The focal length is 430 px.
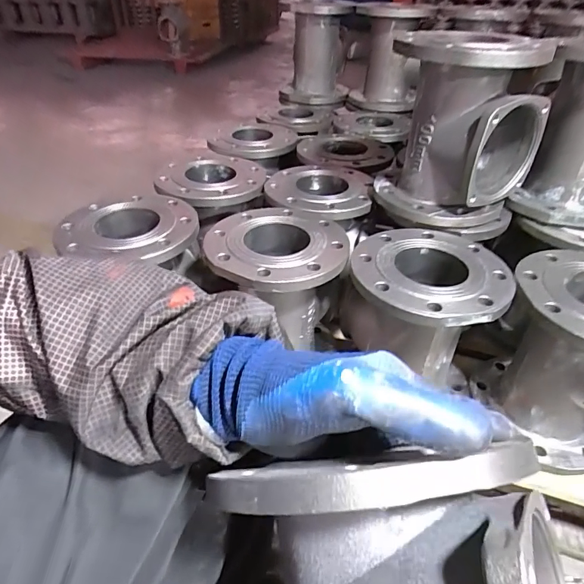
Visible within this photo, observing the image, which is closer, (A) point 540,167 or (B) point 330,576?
(B) point 330,576

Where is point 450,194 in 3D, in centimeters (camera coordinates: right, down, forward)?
(24.6, -15.1, 67.2)

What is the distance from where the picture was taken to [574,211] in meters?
0.668

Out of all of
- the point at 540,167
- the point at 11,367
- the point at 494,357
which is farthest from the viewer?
the point at 494,357

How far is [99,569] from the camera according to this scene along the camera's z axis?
0.951 feet

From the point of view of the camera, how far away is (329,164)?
88.8 centimetres

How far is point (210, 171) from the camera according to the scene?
0.873 meters

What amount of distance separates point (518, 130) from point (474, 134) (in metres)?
0.143

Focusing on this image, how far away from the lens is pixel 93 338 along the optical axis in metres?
0.255

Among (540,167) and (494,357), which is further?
(494,357)

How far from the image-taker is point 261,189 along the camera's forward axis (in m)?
0.806

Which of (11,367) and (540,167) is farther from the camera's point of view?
(540,167)

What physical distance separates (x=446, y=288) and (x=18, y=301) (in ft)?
1.520

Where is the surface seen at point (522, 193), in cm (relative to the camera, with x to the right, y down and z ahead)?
(37.9, -16.2, 71.4)

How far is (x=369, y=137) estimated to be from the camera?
1030 mm

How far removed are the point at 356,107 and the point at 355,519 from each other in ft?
3.787

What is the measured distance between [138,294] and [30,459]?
132mm

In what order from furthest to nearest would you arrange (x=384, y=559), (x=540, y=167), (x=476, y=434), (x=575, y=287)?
(x=540, y=167) > (x=575, y=287) > (x=384, y=559) > (x=476, y=434)

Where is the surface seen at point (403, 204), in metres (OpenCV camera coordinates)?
(0.180, -0.141, 0.700)

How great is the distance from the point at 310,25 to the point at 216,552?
121.3cm

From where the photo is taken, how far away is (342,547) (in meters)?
0.240

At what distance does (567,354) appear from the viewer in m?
0.552

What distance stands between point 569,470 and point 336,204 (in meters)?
0.526
